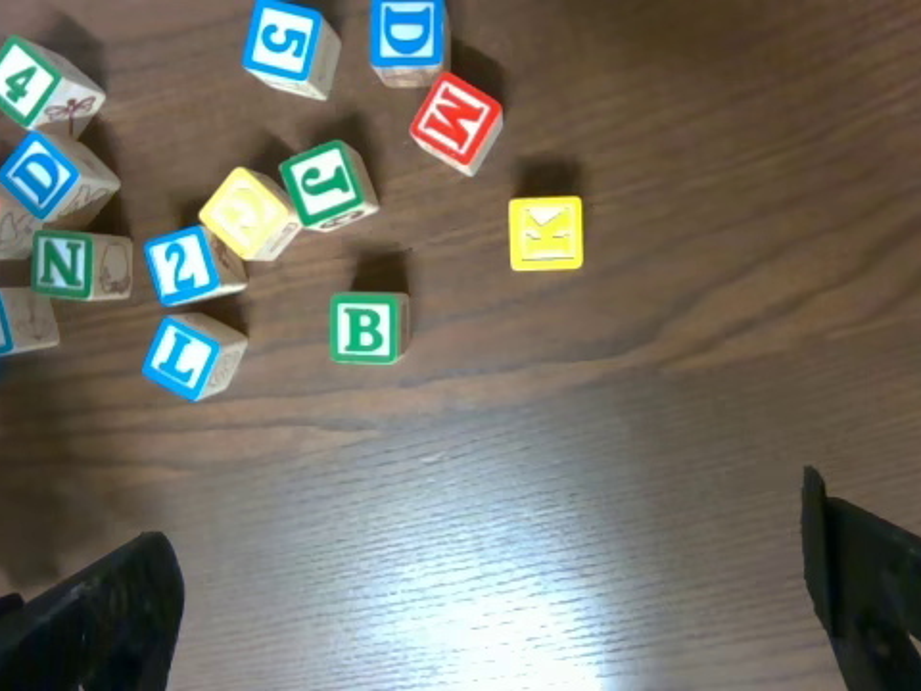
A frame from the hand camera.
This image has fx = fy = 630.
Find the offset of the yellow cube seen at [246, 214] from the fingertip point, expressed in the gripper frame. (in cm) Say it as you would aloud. Ten centimetres to the left, one centimetre up, twenty centimetres forward
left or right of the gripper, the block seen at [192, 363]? Left
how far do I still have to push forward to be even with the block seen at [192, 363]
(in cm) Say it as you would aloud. Eighteen centimetres
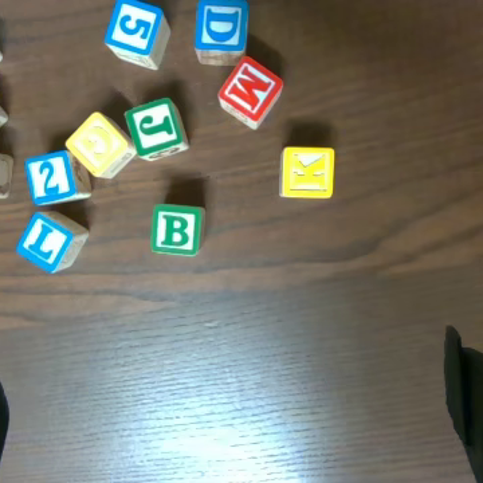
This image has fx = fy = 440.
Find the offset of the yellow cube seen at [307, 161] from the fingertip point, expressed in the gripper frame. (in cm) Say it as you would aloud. Six centimetres to the right, zero centimetres up, nineteen centimetres forward
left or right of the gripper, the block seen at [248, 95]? Right
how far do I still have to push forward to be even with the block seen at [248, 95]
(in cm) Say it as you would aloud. Twenty centimetres
